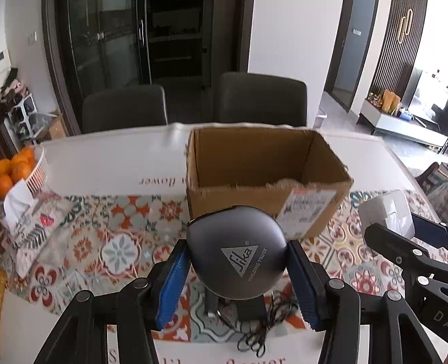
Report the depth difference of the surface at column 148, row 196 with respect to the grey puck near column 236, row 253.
0.34 m

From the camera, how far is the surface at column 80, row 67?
1.20 m

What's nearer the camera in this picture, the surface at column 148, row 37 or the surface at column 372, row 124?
The surface at column 372, row 124

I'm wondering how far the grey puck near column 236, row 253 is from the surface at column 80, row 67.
1.90 m

